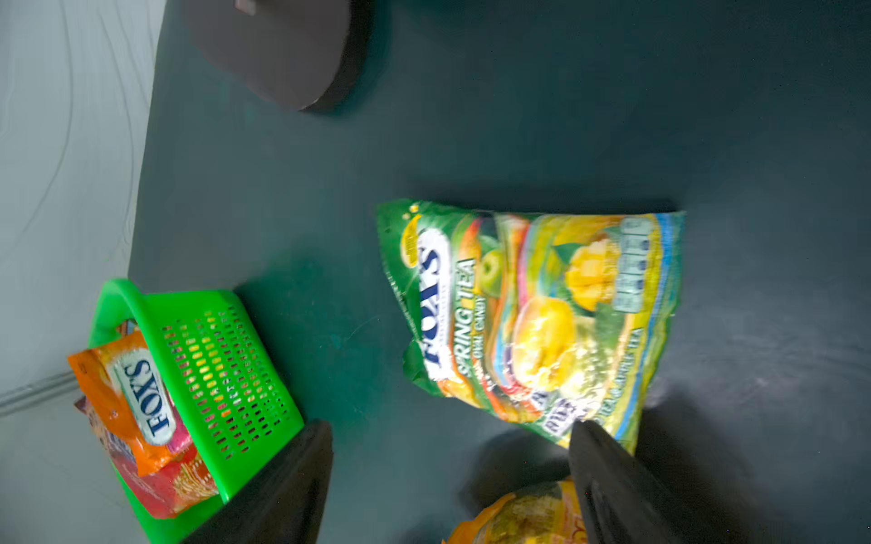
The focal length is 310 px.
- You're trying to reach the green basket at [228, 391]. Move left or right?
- The answer is left.
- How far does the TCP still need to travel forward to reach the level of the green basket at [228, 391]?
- About 15.4 centimetres, forward only.
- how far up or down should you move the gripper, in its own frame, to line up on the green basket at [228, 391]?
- Move the gripper 14.8 centimetres down.
